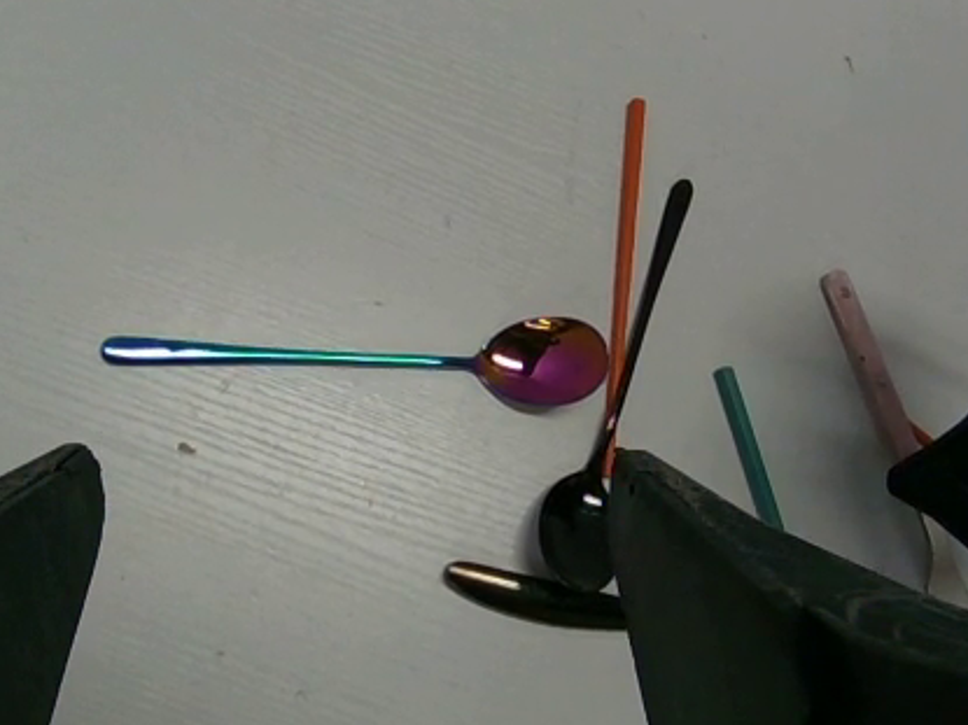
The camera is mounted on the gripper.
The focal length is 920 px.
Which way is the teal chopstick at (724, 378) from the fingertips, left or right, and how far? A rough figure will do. Maybe 162 millimetres right.
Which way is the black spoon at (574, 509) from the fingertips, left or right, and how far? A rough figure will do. Maybe 84 millimetres right.
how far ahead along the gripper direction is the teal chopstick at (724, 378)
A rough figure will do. Roughly 184 millimetres.
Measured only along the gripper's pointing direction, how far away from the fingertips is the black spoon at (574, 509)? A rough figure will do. Estimated 115 millimetres.
